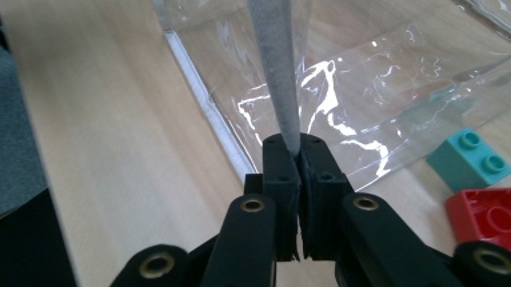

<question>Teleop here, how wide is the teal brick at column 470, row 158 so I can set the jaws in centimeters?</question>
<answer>3.1</answer>
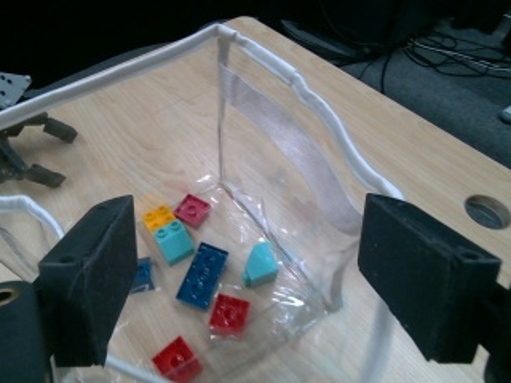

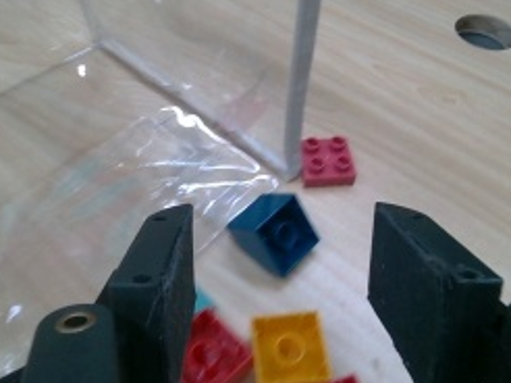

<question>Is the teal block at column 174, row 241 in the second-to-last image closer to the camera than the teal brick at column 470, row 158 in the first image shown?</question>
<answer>no</answer>
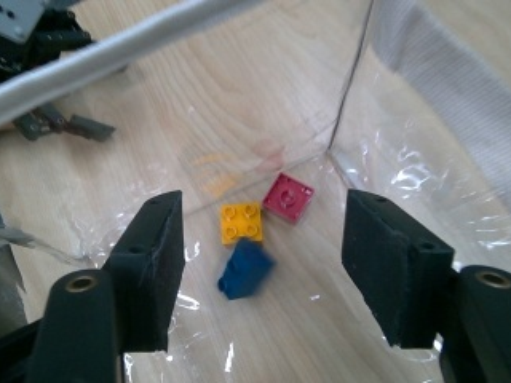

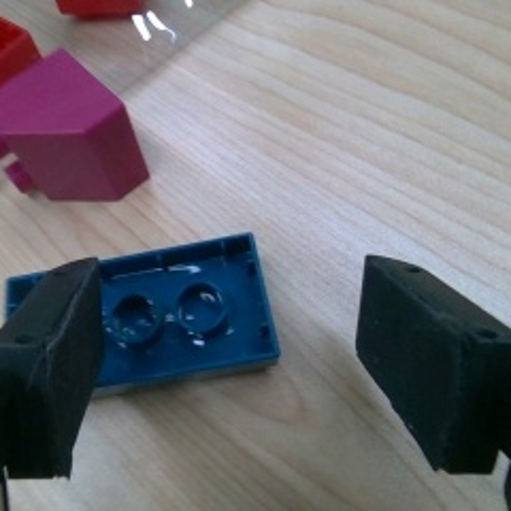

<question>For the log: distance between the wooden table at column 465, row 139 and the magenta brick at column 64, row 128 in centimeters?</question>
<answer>11.3</answer>
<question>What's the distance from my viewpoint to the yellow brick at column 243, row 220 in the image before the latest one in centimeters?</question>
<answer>27.0</answer>
